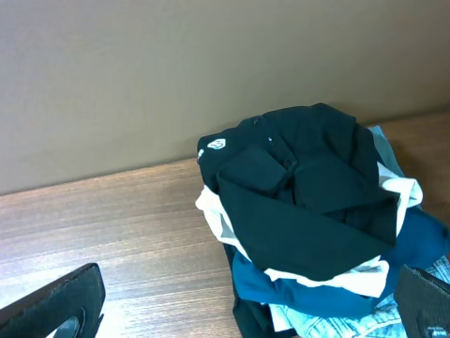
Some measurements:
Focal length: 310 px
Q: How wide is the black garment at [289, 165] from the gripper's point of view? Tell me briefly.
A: Close to 18.0 cm.
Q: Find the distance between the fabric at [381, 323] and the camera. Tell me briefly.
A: Roughly 32.2 cm.
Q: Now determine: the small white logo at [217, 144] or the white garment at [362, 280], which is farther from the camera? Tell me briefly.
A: The small white logo.
